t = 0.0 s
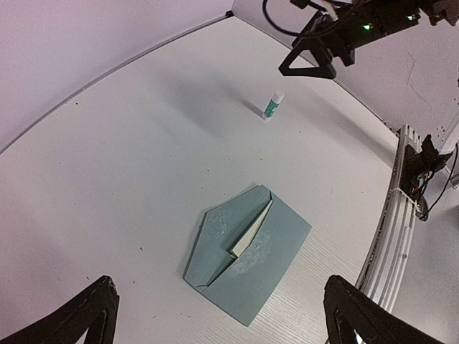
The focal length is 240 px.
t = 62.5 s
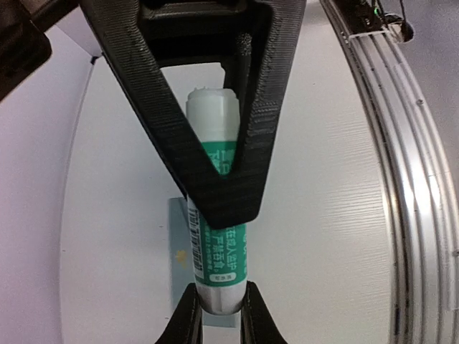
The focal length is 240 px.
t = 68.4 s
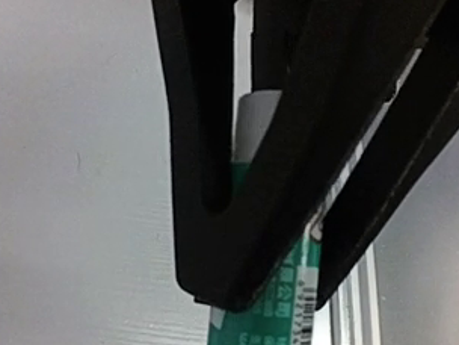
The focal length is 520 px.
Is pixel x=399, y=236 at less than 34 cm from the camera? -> no
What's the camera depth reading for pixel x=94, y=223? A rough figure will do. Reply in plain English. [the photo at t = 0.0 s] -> Pixel x=94, y=223 sits about 35 cm away.
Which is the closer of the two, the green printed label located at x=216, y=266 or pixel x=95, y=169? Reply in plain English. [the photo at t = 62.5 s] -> Should be the green printed label located at x=216, y=266.
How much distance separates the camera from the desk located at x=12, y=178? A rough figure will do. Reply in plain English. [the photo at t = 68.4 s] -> Close to 39 cm.
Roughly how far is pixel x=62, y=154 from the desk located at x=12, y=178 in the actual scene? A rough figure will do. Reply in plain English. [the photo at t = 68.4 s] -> Around 5 cm, point to point.
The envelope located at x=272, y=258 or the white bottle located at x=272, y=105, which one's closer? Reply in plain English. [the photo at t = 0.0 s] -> Pretty sure it's the envelope.
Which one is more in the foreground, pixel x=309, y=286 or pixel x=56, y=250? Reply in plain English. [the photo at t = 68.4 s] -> Pixel x=309, y=286 sits closer.
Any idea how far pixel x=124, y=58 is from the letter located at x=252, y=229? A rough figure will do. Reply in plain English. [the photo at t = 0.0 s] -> Estimated: 50 cm.
